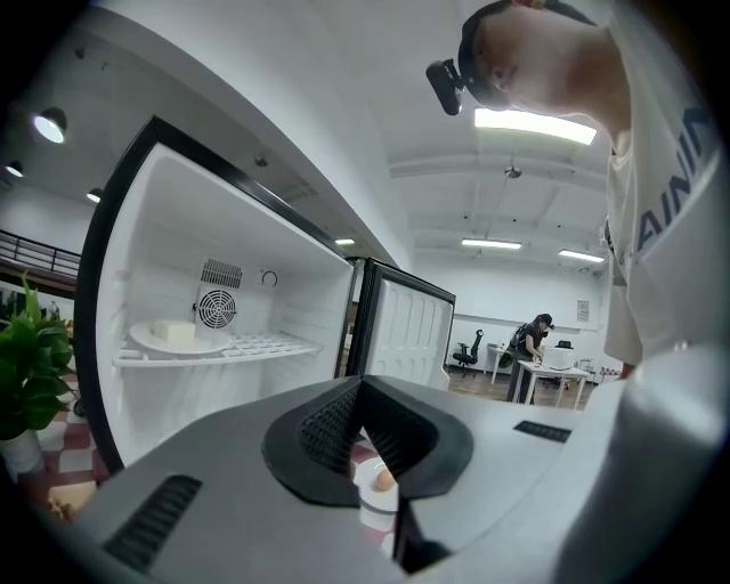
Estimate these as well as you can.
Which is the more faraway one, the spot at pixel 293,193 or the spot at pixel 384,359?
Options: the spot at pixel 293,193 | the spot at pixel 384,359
the spot at pixel 293,193
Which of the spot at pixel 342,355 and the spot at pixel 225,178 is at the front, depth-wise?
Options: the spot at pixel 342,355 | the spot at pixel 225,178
the spot at pixel 225,178
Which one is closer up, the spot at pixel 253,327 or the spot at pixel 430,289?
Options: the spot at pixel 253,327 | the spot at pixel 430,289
the spot at pixel 253,327
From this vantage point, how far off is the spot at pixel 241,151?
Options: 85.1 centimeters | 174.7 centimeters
174.7 centimeters
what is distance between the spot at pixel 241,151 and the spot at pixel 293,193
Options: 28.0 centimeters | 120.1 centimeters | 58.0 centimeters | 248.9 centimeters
120.1 centimeters
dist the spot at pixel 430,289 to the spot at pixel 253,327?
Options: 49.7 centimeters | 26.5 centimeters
49.7 centimeters
